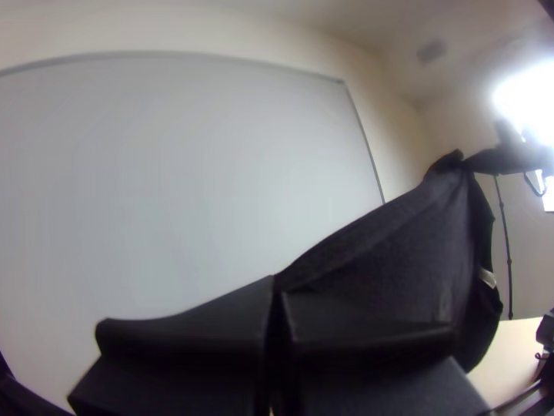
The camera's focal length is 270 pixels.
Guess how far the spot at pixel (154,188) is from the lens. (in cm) That's 70 cm.
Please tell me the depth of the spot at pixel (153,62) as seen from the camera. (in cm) It's 76 cm away.
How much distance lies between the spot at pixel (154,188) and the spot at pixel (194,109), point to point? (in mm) ~299 mm
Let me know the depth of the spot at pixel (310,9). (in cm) It's 109 cm away.
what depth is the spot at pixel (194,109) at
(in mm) Roughly 805 mm from the viewpoint.
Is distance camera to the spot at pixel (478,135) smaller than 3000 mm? Yes.
